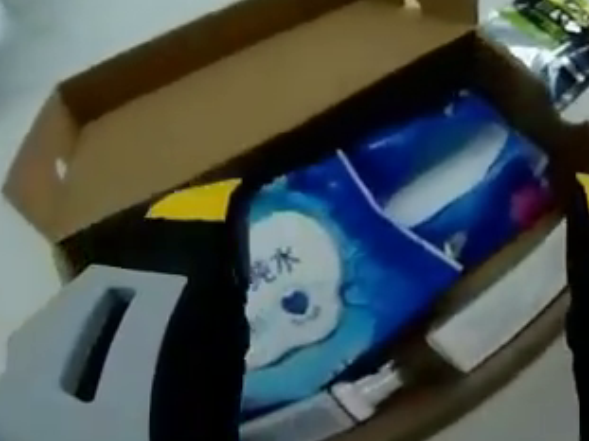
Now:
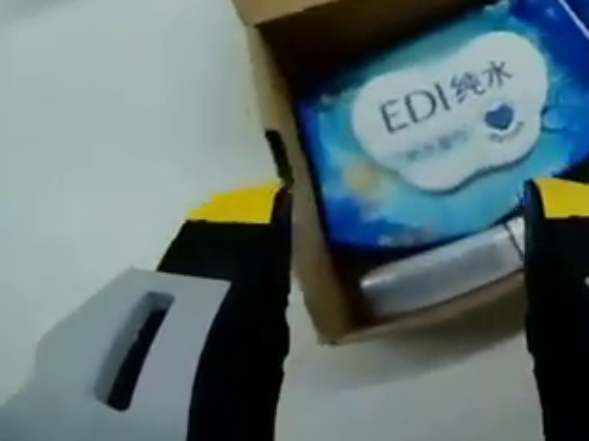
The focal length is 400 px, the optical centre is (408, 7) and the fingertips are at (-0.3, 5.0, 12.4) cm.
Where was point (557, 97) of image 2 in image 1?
[356, 272]
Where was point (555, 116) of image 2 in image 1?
[357, 291]
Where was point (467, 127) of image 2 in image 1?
[266, 313]
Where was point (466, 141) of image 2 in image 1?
[268, 325]
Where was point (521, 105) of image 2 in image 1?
[314, 290]
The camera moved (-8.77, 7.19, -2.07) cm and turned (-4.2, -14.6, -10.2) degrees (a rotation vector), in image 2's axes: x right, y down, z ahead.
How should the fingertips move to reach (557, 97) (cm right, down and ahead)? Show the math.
Same point in image 1: (356, 272)
Lens distortion: too large to triangulate
Depth ≈ 20.6 cm
Right of the camera ≈ 8.2 cm
Down from the camera ≈ 5.0 cm
Offset = (right, down, depth) - fingertips = (8.2, 5.0, 20.6) - (-0.3, 5.0, 12.4) = (8.5, 0.0, 8.2) cm
Between the fingers? no
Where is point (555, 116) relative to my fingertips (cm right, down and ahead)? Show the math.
Same point in image 1: (357, 291)
Lens distortion: too large to triangulate
Depth ≈ 20.1 cm
Right of the camera ≈ 8.0 cm
Down from the camera ≈ 5.9 cm
Offset = (right, down, depth) - fingertips = (8.0, 5.9, 20.1) - (-0.3, 5.0, 12.4) = (8.3, 0.9, 7.7) cm
Between the fingers? no
